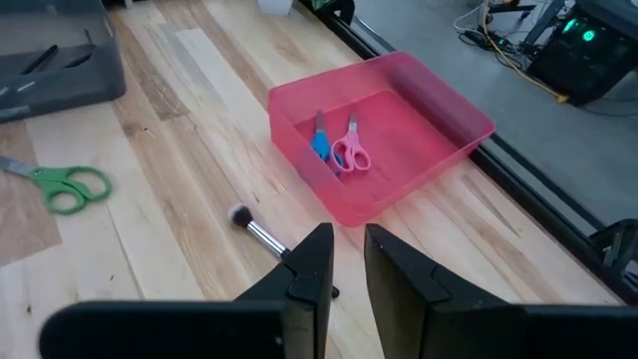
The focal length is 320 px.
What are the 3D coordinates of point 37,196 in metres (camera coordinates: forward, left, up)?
(0.322, 0.283, -0.016)

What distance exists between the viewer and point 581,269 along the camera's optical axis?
407mm

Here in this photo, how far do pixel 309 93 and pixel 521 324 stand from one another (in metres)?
0.415

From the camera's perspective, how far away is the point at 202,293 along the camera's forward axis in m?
0.301

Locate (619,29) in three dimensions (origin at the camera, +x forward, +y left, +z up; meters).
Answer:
(2.067, -1.926, 0.973)

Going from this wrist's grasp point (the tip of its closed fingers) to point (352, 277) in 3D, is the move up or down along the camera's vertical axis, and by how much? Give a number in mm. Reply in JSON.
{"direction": "down", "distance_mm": 83}

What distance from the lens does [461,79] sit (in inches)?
92.36

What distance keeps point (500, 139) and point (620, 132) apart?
43.21 inches

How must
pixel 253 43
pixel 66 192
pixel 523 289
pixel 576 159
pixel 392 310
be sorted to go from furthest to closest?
pixel 576 159
pixel 253 43
pixel 523 289
pixel 66 192
pixel 392 310

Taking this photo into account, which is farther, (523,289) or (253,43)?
(253,43)

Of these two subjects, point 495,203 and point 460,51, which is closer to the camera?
point 495,203

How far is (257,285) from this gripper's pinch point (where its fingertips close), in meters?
0.050

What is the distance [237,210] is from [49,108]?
0.264m

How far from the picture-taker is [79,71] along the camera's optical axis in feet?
1.200

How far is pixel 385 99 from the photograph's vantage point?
52.6 cm

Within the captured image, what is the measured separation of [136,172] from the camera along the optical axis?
14.23 inches

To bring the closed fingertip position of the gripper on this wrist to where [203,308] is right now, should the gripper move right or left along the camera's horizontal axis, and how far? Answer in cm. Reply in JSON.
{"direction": "left", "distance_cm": 2.3}

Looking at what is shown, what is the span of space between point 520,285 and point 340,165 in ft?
0.839

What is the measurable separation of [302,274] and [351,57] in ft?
1.882

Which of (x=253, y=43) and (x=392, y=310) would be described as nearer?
(x=392, y=310)

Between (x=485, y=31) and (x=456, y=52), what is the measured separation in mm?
435

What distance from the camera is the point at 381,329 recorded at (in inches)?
3.43

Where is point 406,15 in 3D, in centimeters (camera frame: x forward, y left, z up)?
(276.9, -74.9, 142.5)

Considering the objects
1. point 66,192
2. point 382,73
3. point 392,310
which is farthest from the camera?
point 382,73

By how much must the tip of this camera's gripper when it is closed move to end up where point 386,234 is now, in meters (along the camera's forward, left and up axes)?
(-0.014, -0.009, 0.003)

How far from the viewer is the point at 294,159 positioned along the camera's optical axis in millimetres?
397

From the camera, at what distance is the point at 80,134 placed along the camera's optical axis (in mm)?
376
